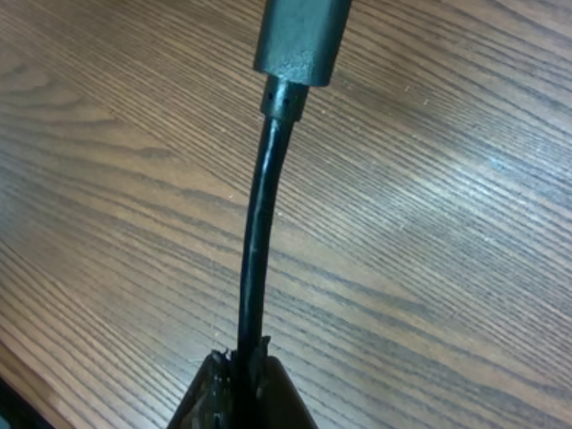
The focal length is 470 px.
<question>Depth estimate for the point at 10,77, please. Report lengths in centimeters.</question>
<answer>Its depth is about 33.7 cm.</answer>
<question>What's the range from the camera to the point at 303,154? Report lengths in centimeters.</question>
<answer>Estimated at 27.8 cm.</answer>
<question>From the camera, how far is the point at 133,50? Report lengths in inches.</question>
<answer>The depth is 12.3 in.</answer>
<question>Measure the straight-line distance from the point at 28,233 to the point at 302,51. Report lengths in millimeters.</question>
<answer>Just about 317 mm.</answer>
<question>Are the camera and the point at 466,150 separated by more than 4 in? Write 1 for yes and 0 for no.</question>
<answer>1</answer>
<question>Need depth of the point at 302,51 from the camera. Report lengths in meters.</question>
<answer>Its depth is about 0.074 m.</answer>
